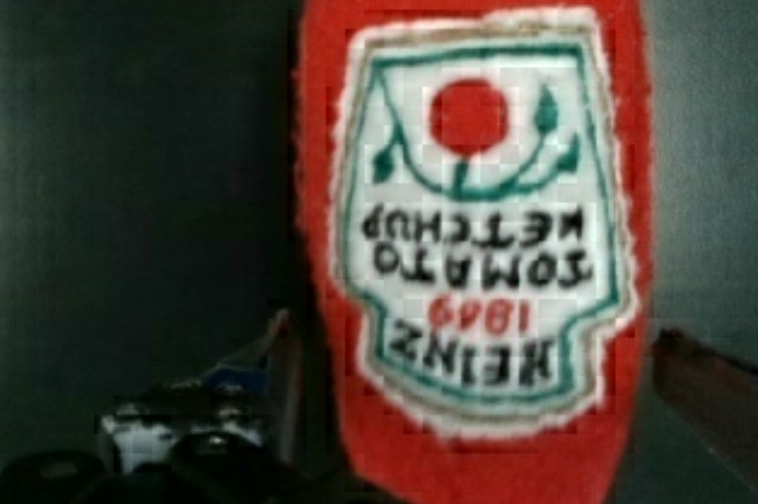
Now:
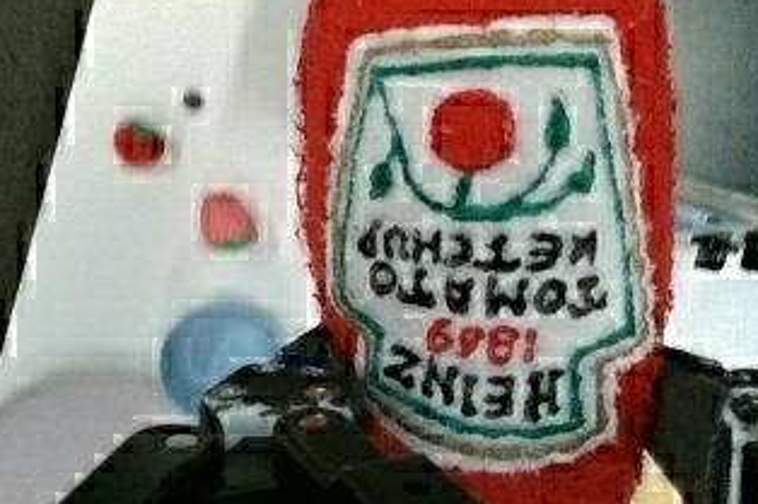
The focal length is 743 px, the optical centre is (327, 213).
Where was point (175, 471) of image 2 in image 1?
on the gripper
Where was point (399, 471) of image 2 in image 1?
on the gripper
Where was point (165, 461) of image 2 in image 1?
on the gripper
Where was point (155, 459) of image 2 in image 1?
on the gripper
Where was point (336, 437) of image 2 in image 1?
on the gripper
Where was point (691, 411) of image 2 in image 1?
on the gripper
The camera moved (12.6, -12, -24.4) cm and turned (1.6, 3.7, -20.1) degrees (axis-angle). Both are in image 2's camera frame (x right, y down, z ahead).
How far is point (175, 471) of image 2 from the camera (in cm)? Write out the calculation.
Same point in image 1: it moves with the camera, so can't triangulate
Depth by eye: about 9.5 cm
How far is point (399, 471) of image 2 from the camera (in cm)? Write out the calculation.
Same point in image 1: it moves with the camera, so can't triangulate
Depth by eye: about 8.7 cm
